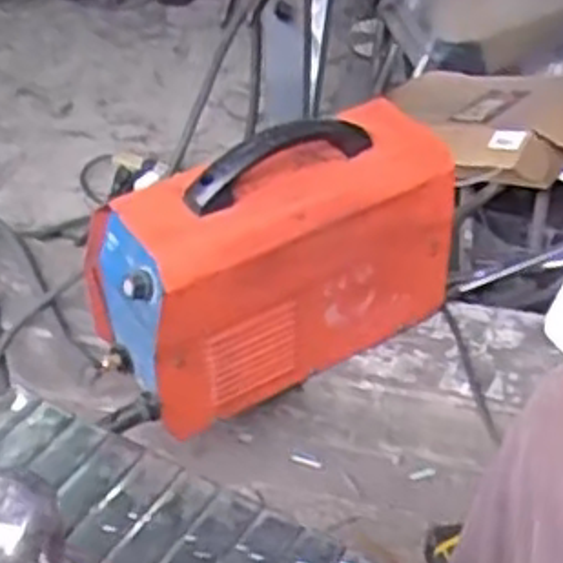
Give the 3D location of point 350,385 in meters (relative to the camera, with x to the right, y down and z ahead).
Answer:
(0.068, 0.102, 1.022)

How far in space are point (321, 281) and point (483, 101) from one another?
30.50 inches

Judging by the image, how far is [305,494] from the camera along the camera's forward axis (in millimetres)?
1039

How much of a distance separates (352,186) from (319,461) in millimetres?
303

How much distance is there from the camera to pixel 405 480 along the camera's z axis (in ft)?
3.470

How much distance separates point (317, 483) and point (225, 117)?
1150 mm

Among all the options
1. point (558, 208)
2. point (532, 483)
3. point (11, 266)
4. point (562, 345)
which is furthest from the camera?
point (558, 208)

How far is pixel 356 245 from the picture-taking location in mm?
946

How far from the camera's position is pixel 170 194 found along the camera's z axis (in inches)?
36.13

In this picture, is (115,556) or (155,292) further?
(155,292)

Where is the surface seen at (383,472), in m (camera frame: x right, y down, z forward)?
(0.104, 0.194, 1.060)

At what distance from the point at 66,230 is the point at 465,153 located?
2.367 ft

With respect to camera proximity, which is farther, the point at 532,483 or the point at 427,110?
the point at 427,110

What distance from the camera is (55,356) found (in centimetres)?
108.5

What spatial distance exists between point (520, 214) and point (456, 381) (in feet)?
2.456

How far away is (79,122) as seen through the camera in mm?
2081

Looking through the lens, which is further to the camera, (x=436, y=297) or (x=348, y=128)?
(x=436, y=297)

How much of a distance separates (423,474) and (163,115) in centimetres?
120.4

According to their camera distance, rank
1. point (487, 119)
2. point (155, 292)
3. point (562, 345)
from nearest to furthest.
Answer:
point (155, 292) → point (562, 345) → point (487, 119)

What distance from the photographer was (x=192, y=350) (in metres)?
0.903

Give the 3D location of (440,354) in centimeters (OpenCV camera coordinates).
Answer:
(15.9, 7.3, 104.5)

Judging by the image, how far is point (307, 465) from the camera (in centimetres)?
106.2

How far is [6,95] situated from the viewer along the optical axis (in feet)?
7.026
